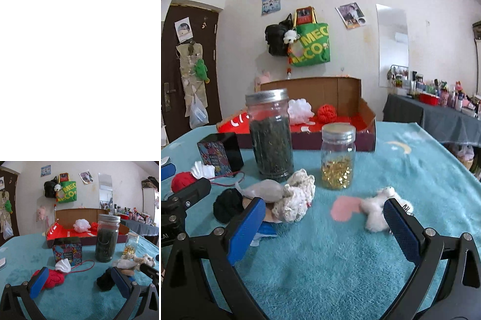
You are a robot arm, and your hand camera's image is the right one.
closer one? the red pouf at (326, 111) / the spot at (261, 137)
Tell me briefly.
Closer: the spot at (261, 137)
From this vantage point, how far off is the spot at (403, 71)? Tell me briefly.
It's about 42.2 inches away.
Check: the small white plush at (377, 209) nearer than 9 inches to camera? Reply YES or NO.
YES
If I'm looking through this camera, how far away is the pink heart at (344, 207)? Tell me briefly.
The camera is 6.7 inches from the pink heart at (344, 207).
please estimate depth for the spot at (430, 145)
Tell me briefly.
Somewhere near 12.3 inches.
